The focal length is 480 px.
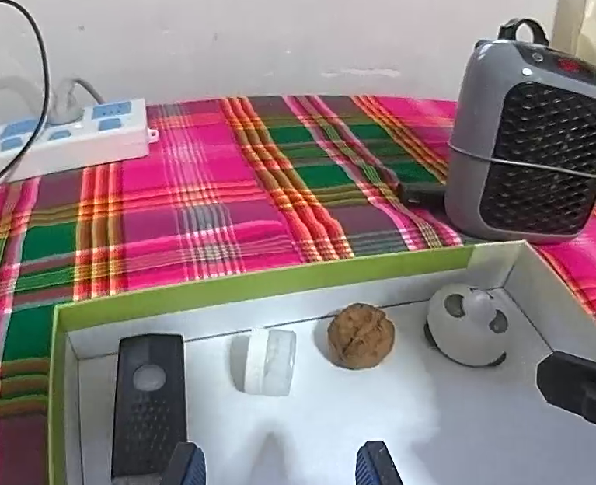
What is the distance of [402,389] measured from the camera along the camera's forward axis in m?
0.202

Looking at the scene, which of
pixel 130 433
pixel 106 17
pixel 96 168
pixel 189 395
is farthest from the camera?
pixel 106 17

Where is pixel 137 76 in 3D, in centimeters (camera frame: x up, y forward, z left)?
(19.1, 49.2, 17.4)

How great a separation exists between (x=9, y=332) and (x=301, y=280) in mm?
150

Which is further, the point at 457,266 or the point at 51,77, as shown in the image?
the point at 51,77

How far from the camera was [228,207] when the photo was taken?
0.308 metres

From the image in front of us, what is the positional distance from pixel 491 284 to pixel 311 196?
0.445ft

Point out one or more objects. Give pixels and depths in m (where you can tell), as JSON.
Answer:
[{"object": "wrinkled walnut", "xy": [362, 335], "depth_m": 0.197}, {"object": "clear plastic jar", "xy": [267, 360]}, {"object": "green-rimmed tray", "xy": [64, 427], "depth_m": 0.147}, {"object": "round white toy", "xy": [467, 314], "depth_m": 0.217}]

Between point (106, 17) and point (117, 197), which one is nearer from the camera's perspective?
point (117, 197)

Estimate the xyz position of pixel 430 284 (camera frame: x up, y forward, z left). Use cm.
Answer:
(-2.1, 24.2, -6.9)

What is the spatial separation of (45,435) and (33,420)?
0.010m

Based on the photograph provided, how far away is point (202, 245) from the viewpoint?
0.275m

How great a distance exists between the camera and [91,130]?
1.137 feet

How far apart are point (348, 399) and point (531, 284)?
0.128 metres

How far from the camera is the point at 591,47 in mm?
563

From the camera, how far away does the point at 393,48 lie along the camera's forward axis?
564 millimetres

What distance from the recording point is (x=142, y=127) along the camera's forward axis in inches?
13.94

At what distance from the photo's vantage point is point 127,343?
0.596 ft
